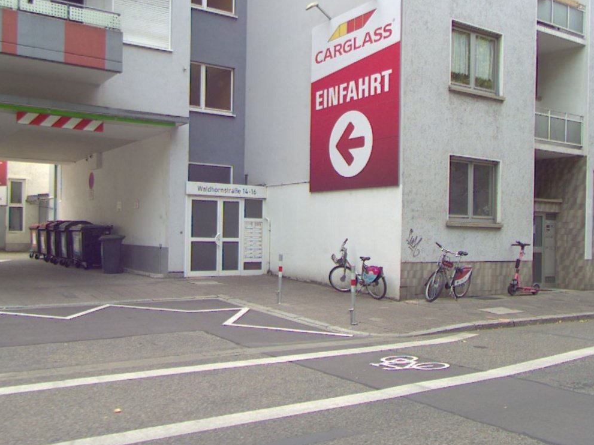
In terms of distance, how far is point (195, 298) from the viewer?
38.3ft

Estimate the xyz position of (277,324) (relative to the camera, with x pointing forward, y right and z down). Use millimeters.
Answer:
(9231, -325, 1540)

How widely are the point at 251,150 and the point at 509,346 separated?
10.5 m

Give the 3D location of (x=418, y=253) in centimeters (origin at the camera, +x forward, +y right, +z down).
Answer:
(1307, 254, 64)

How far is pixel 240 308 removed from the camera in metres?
10.7

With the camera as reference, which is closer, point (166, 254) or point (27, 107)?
point (27, 107)

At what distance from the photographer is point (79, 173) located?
2080 cm

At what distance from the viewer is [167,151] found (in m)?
14.9

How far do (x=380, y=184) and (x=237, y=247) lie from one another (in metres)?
4.97

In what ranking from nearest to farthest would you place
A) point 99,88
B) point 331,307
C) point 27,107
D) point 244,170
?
point 331,307 → point 27,107 → point 99,88 → point 244,170

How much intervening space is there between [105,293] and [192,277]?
2988 millimetres

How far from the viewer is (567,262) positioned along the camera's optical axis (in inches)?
672

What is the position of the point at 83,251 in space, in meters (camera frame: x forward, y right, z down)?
(17.09, -6.42, 0.84)

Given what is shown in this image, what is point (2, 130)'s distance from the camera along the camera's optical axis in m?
15.6

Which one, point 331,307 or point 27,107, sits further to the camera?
point 27,107

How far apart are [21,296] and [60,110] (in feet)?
14.7

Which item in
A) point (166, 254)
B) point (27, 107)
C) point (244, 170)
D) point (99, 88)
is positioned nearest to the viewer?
point (27, 107)

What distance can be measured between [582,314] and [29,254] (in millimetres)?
17896

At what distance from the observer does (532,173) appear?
17.9m

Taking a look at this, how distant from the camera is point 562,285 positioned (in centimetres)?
1627

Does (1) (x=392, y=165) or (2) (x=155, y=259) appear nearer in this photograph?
(1) (x=392, y=165)

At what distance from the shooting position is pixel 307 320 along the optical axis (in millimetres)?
9858

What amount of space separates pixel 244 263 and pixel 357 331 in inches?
310
